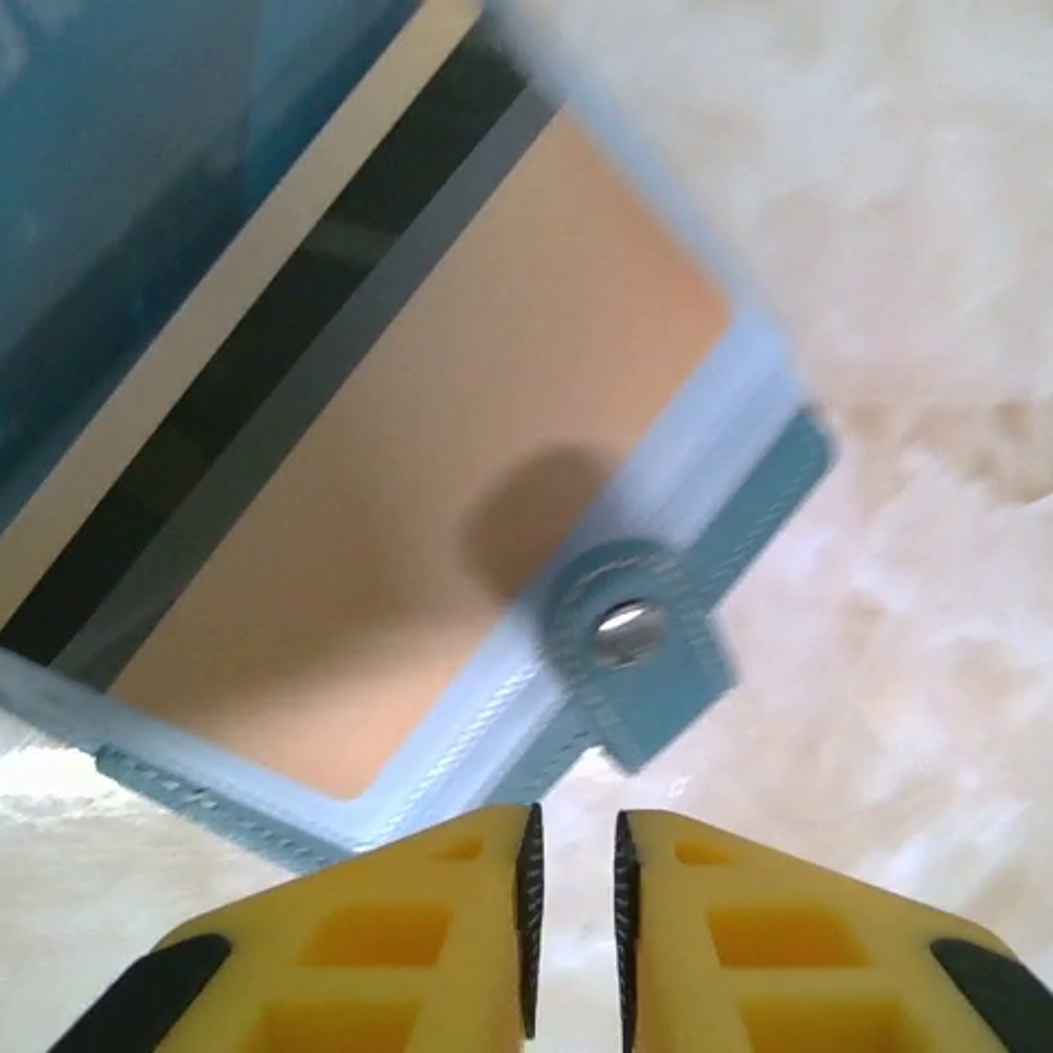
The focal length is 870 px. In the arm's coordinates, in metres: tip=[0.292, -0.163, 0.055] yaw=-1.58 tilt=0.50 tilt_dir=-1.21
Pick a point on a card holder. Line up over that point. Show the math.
Card holder: at (687, 659)
Where the gripper would land: (474, 718)
Offset right in the image: about 0.027 m
Offset up in the image: about 0.008 m
Image right, in the arm's axes = (cos(yaw), sin(yaw)) = (cos(-1.58), sin(-1.58)) = (-0.009, -1.000)
Image up, in the arm's axes = (-sin(yaw), cos(yaw)) = (1.000, -0.009)
Move = offset right * image right + offset up * image up = 0.027 * (-0.009, -1.000) + 0.008 * (1.000, -0.009) = (0.008, -0.027) m
Goal = tip + move = (0.292, -0.163) + (0.008, -0.027) = (0.300, -0.190) m
Length of the move = sqrt(0.008^2 + (-0.027)^2) = 0.028 m
Lined up to begin with (within 0.02 m)? 0.028 >= 0.02, so no
